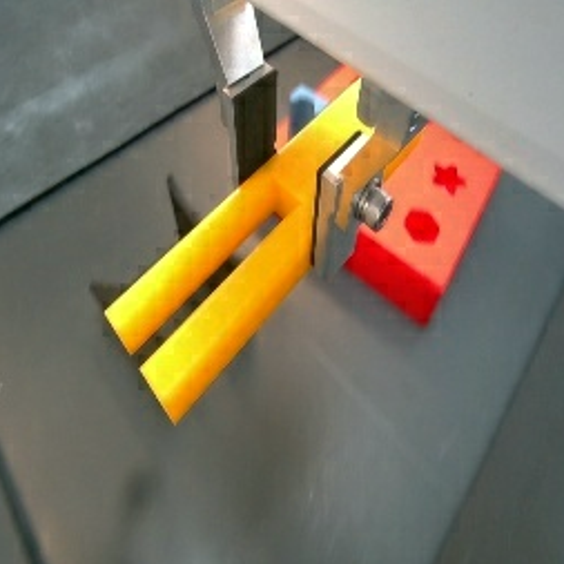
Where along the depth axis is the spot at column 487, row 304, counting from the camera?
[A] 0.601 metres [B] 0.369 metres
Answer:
B
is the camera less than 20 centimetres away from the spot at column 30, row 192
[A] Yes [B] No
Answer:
B
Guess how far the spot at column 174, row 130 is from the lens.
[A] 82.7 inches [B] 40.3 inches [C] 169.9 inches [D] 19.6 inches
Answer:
D
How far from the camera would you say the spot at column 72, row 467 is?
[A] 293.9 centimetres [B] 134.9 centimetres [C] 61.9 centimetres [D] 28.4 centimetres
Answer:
D
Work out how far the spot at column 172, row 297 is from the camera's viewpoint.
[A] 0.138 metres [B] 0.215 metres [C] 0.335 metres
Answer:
A
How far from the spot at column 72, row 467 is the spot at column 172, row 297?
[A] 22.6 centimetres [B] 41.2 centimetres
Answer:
A
